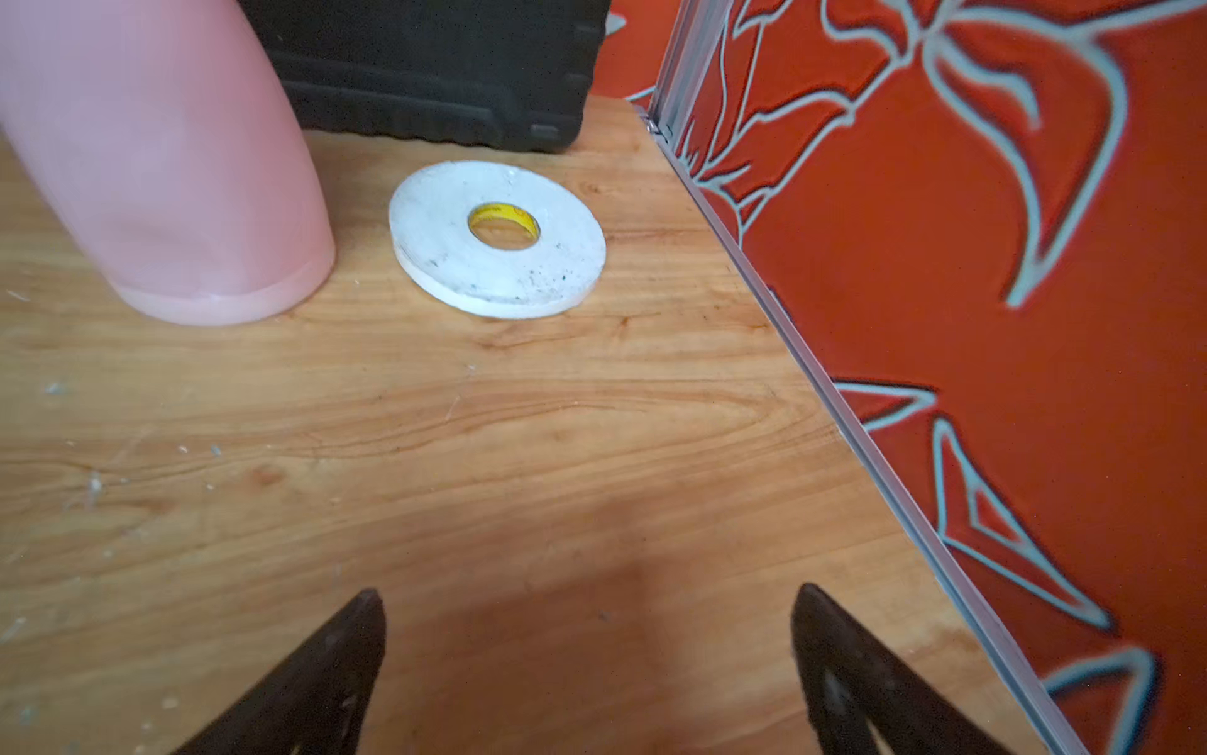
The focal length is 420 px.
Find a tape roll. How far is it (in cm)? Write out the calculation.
Pixel: (534, 281)
Endpoints: (390, 227), (604, 254)
Span in the image = √((604 − 390)² + (254 − 227)²) = 216 px
Actual span ≈ 12.0 cm
Depth = focal length × actual span / span in the image = 420 × 12.0 / 216 = 23.3 cm
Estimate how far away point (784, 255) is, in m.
0.351
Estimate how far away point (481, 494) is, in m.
0.163
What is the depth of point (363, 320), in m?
0.196
